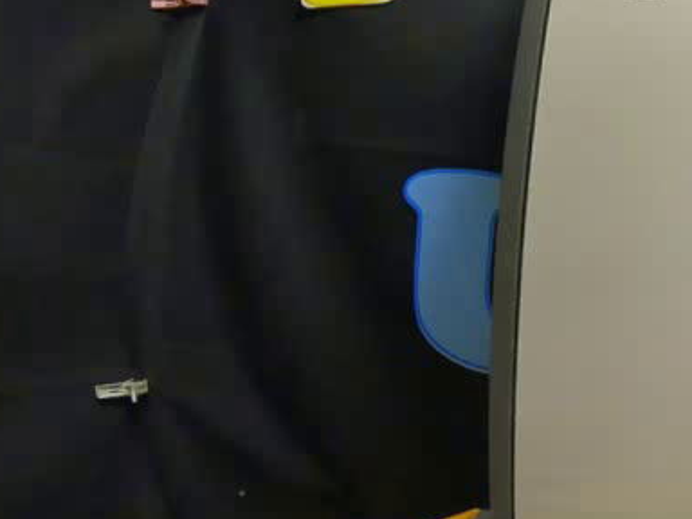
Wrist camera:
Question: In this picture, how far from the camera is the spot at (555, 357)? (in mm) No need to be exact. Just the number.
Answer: 343

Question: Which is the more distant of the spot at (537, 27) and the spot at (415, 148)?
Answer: spot at (415, 148)

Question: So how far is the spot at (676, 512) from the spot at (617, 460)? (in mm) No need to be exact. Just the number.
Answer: 62

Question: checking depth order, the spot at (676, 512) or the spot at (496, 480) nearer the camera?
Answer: spot at (676, 512)

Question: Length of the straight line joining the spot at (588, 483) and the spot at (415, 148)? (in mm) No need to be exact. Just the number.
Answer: 591

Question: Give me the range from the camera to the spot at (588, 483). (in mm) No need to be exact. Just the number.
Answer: 339

